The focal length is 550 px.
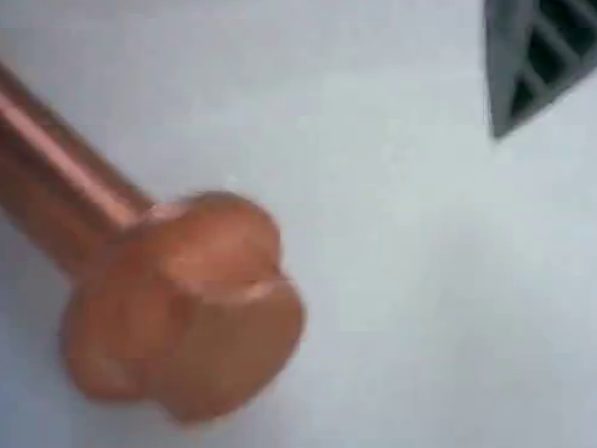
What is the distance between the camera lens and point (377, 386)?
0.175 meters

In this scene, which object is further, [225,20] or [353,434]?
[353,434]

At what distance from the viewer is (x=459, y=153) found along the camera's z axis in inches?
5.00

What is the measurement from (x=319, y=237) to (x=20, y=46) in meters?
0.093

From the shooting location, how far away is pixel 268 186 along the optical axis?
0.479ft

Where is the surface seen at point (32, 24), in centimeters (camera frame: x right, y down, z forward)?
(-6.7, -5.0, 14.1)

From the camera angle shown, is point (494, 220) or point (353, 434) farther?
point (353, 434)

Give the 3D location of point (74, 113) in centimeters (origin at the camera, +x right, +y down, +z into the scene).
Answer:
(-6.1, -3.0, 15.1)

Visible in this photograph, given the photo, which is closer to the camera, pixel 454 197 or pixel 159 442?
pixel 454 197

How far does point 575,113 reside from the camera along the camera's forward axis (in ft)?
0.380

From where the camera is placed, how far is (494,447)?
17.5 cm

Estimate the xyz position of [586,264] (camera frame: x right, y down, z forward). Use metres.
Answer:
(0.070, 0.010, 0.133)

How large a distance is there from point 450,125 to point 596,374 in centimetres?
8.3

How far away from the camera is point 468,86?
0.119m

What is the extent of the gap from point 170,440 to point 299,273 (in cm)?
10.3

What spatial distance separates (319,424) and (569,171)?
0.120m

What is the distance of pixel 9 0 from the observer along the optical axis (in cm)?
13.9

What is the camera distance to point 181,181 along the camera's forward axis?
153mm

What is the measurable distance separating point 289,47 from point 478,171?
0.170 feet

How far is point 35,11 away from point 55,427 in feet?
0.464

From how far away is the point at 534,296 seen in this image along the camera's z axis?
0.464 ft
